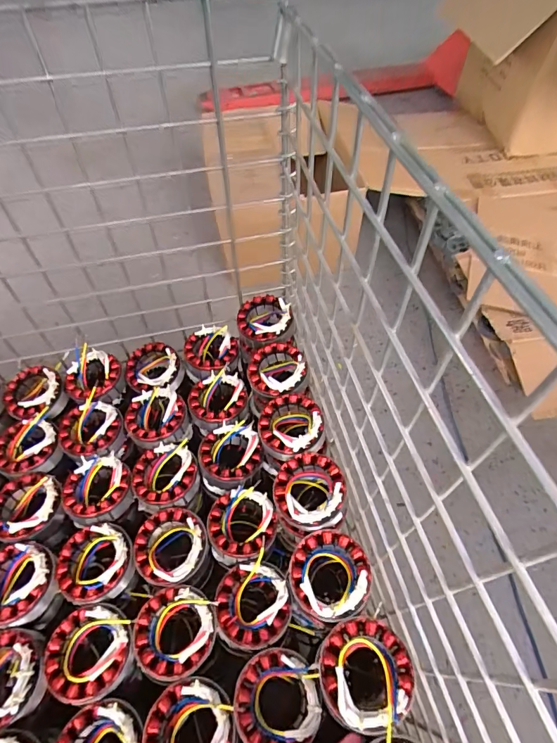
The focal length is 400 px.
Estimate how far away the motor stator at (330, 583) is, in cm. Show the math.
Edges: (330, 529), (330, 624)
True span ~ 10.4 cm
Apparent span = 624 - 529 = 95 px
Distance = focal length * true span / apparent span = 400 * 10.4 / 95 = 43.8 cm
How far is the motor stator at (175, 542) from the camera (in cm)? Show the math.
Edges: (170, 507), (170, 586)
True span ~ 9.6 cm
Apparent span = 586 - 507 = 79 px
Distance = focal length * true span / apparent span = 400 * 9.6 / 79 = 48.6 cm
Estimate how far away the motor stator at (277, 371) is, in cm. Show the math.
Edges: (246, 371), (307, 371)
True span ~ 8.9 cm
Apparent span = 307 - 246 = 61 px
Distance = focal length * true span / apparent span = 400 * 8.9 / 61 = 58.4 cm
